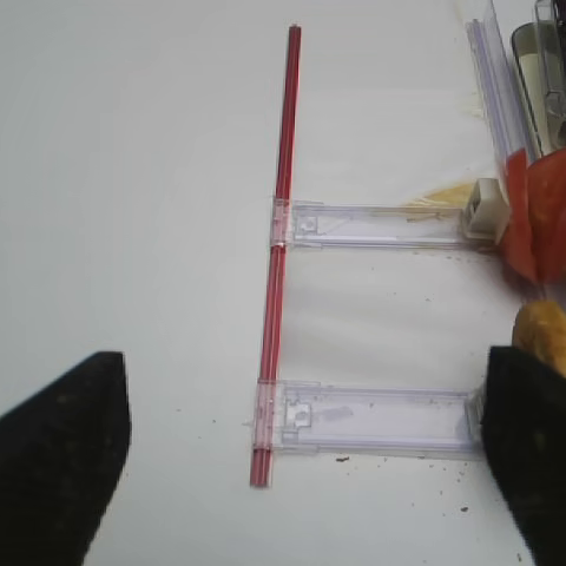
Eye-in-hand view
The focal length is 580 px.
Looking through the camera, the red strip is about 37.6 centimeters away.
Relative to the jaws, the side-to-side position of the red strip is 1.7 centimeters to the left.
